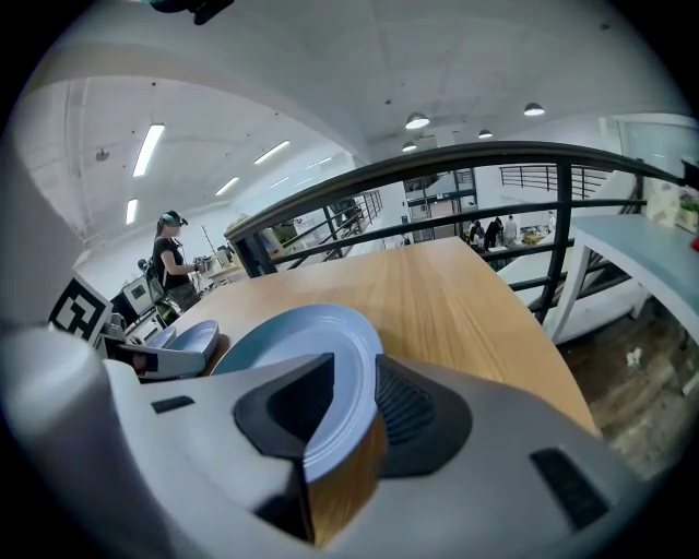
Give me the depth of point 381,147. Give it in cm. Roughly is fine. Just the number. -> 483
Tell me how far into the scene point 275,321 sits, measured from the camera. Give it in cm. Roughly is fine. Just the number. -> 25
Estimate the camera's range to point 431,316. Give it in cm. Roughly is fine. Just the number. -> 21
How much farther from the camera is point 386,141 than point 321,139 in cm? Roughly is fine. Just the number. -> 91
